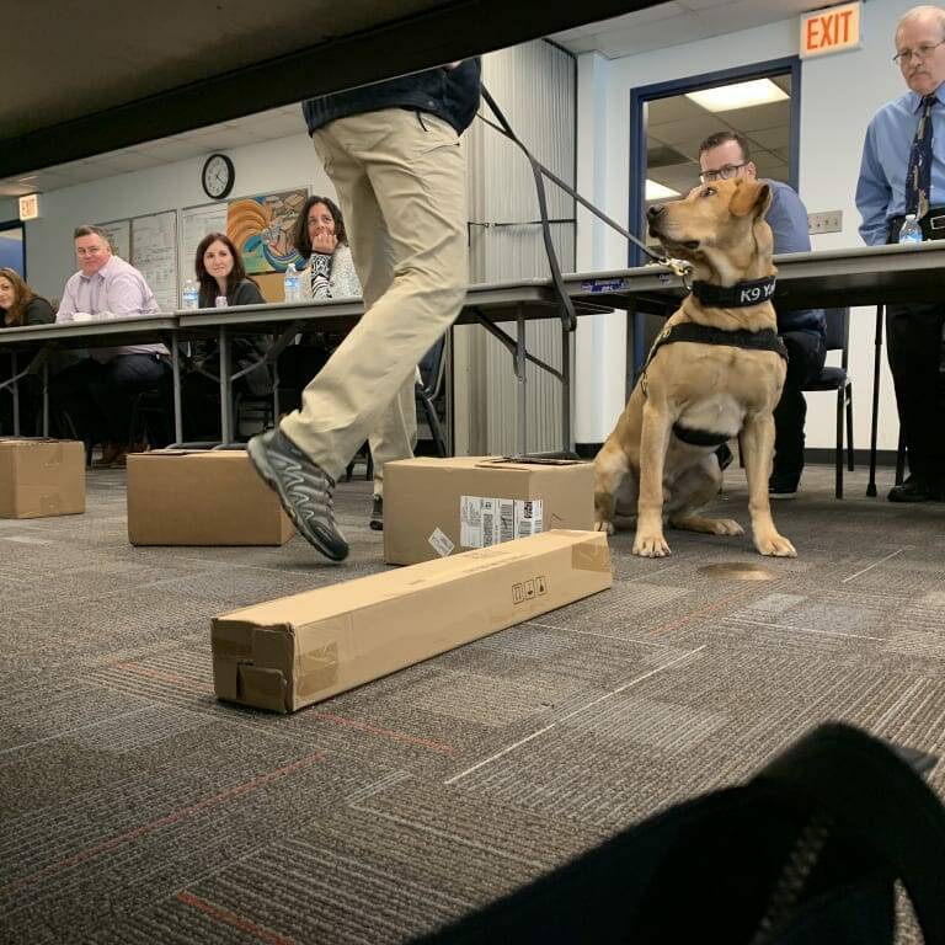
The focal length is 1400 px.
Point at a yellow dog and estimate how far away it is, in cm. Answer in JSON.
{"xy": [701, 378], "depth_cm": 286.7}
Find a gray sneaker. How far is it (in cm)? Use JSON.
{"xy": [299, 490], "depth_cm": 242.4}
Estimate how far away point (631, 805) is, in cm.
163.2
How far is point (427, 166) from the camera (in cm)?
251.6
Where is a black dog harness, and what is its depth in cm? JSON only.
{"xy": [720, 337], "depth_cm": 286.1}
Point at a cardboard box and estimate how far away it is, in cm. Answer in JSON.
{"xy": [396, 617], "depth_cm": 196.8}
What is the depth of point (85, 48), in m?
1.587
